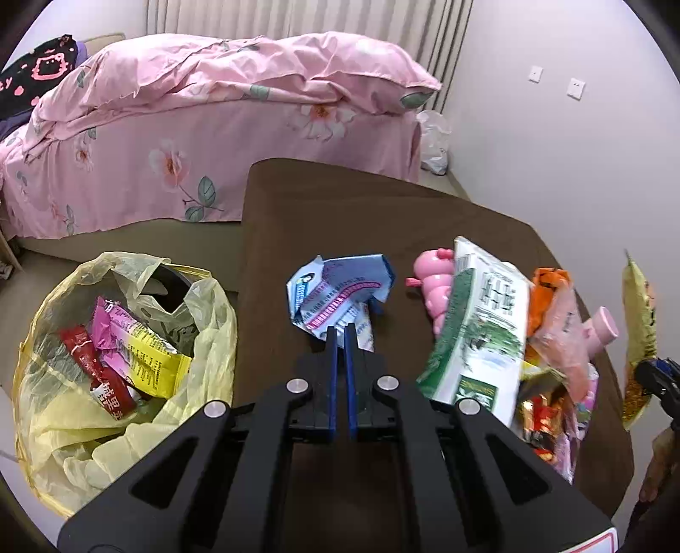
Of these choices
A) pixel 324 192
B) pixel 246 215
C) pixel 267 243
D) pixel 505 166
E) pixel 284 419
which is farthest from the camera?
pixel 505 166

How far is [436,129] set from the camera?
1.550 meters

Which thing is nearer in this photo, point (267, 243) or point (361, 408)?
point (361, 408)

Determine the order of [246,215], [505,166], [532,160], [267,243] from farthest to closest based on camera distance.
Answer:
[505,166], [532,160], [246,215], [267,243]

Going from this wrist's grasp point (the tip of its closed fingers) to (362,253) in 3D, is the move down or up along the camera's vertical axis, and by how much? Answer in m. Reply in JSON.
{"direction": "up", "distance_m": 0.051}

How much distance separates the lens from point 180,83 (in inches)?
12.51

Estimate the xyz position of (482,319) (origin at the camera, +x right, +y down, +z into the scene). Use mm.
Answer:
(93, 30, 146)

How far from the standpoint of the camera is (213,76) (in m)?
0.333

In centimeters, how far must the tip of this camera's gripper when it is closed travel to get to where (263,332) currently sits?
5.7

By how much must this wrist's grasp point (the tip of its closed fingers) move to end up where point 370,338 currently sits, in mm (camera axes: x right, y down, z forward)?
(23, 10, 40)

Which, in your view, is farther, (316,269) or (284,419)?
(316,269)

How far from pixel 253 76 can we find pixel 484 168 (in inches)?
55.97

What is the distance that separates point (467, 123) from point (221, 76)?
172.1 cm

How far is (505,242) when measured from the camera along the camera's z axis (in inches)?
13.98

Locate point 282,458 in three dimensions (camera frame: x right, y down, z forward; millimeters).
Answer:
(-13, 45, 50)

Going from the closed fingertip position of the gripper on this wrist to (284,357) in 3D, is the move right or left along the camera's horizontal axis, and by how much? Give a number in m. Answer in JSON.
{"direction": "left", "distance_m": 0.032}

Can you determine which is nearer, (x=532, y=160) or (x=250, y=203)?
(x=250, y=203)

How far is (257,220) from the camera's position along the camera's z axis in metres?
0.237

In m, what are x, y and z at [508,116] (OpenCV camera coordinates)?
(0.933, -0.845, 1.003)

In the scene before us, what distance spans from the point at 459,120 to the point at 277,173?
1877mm

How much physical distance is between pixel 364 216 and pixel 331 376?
0.221 m

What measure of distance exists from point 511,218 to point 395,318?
1.374ft

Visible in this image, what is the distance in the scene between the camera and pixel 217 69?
33.3 cm

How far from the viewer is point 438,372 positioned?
0.393ft

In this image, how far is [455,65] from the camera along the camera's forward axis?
4.871ft

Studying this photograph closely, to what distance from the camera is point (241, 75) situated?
333mm

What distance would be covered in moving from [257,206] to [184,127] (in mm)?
304
